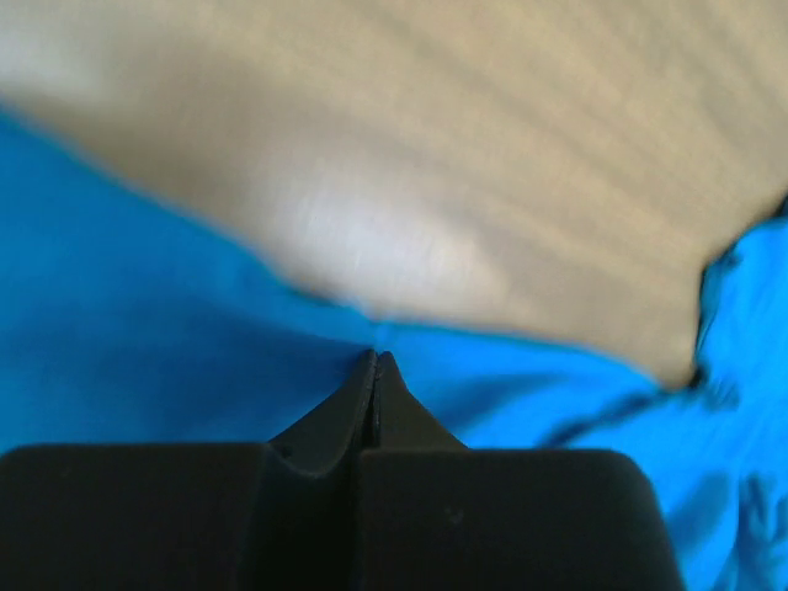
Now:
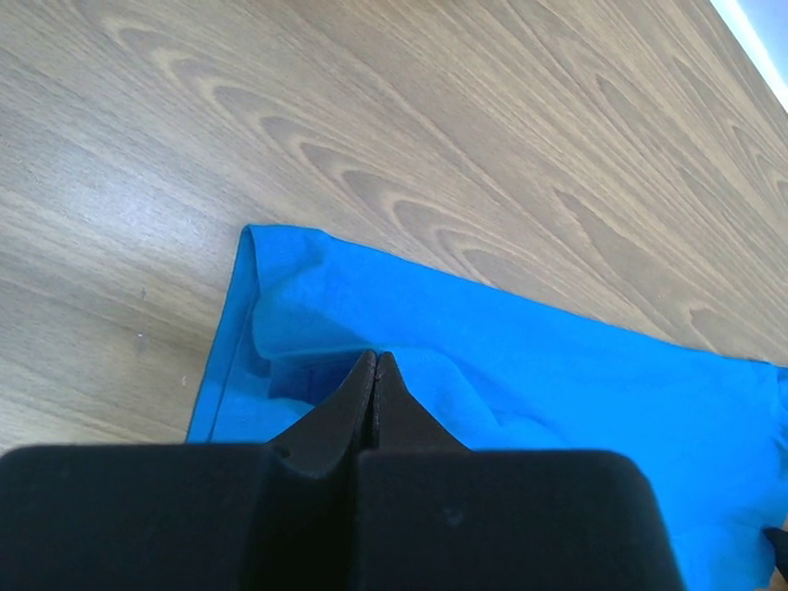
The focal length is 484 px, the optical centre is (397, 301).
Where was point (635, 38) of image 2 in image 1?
out of view
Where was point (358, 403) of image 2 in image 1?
on the gripper
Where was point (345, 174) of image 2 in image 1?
out of view
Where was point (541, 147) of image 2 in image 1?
[373, 95]
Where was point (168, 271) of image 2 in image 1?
out of view
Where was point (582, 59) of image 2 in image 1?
out of view
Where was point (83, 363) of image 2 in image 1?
out of view
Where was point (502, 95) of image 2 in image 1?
out of view
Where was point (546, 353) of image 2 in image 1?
hidden
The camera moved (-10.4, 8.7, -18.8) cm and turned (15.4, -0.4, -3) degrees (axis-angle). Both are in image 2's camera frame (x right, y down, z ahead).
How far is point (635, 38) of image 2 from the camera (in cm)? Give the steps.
In image 1: out of view, so can't triangulate
Depth by eye ≈ 36.9 cm
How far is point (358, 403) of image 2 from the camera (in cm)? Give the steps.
In image 1: it moves with the camera, so can't triangulate
Depth by eye ≈ 10.1 cm
